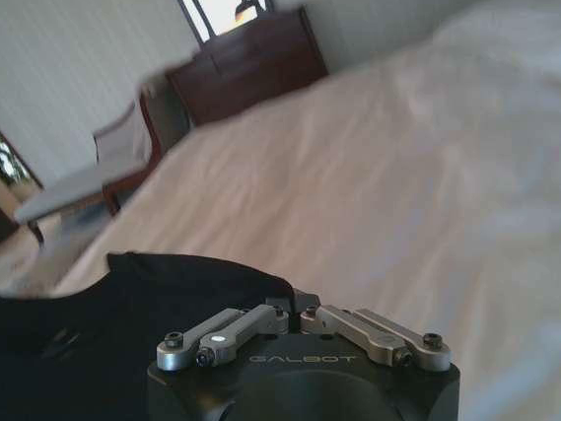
**Question:** Where along the depth axis is point (415, 99), counting from the camera?
**Answer:** Roughly 898mm.

**Question:** What's the distance to point (81, 272) from the camera position?
**Answer:** Roughly 827mm.

**Question:** Point (243, 89): more than 6000mm from the lens or not? Answer yes or no.
**Answer:** No.

